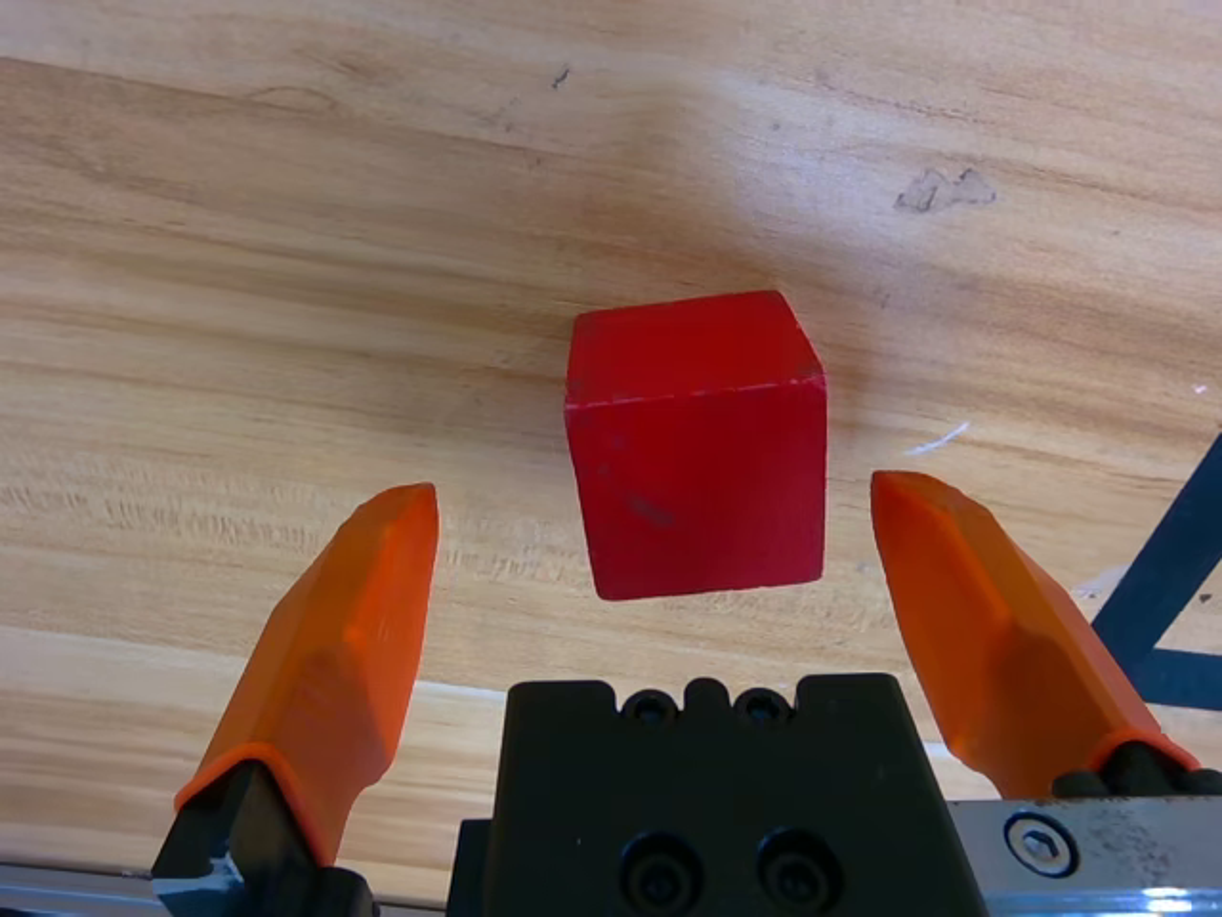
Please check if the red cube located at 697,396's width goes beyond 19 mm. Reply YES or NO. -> YES.
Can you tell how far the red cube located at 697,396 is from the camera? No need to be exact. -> About 11 cm.
